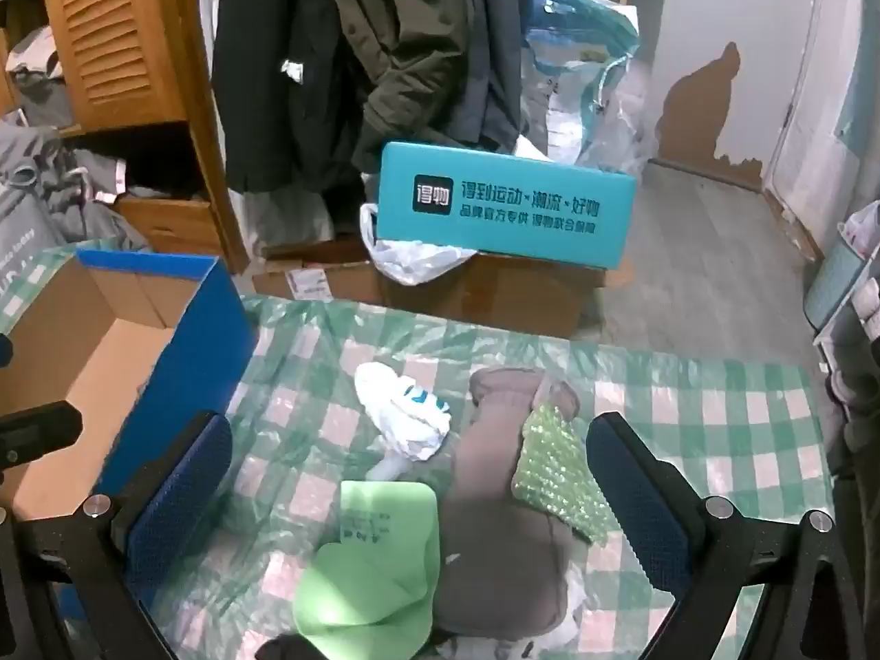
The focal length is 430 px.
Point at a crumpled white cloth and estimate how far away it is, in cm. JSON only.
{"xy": [404, 409], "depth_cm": 31.5}
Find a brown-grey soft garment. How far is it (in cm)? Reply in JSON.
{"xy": [504, 513], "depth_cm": 26.2}
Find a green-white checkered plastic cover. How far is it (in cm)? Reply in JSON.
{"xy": [704, 423], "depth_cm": 32.5}
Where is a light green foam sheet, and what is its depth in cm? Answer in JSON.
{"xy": [373, 575], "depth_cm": 23.9}
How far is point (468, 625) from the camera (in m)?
0.21
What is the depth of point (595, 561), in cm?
26.4
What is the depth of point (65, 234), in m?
0.73
